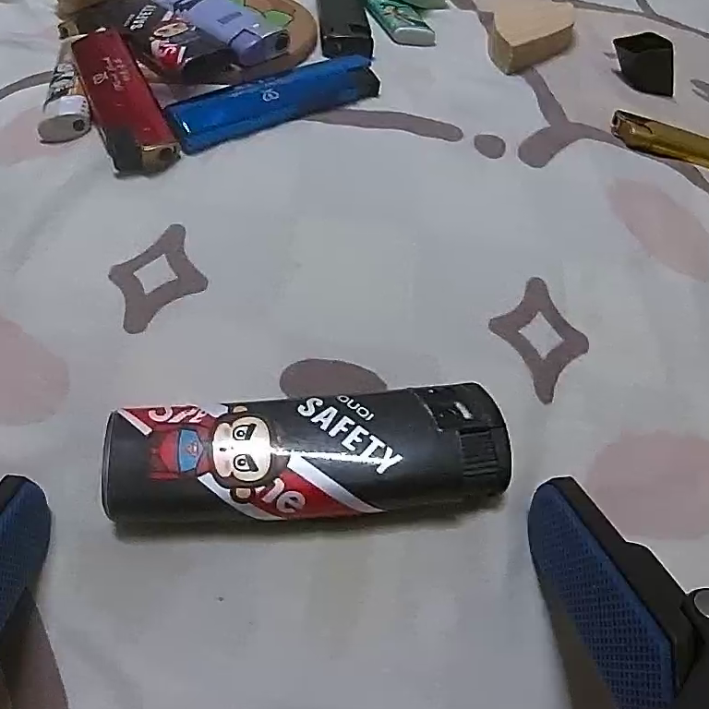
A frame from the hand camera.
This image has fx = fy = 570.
Considering only the gold lighter at (689, 147) and the black cartoon-printed lighter at (306, 453), is the black cartoon-printed lighter at (306, 453) in the background or the foreground?
[A] the foreground
[B] the background
[A]
After turning this image a quarter turn clockwise, is the black cartoon-printed lighter at (306, 453) above or below the wooden heart block at (534, 29)?
[A] above
[B] below
[A]
Pushing the wooden heart block at (534, 29) leftward: does that bring it nearer the image centre?
[A] no
[B] yes
[B]
Suppose the black cap at (644, 61) and the black cartoon-printed lighter at (306, 453) swapped spots. In the image, which side of the black cartoon-printed lighter at (306, 453) would the black cap at (644, 61) then be on: left or right?
[A] left
[B] right
[A]
If I pad the canvas so the black cap at (644, 61) ends up centred, which side needs no padding, left or right?
[A] left
[B] right
[A]
Pulling the gold lighter at (689, 147) toward the side edge of the photo it's farthest from: right or left?
[A] right
[B] left
[B]
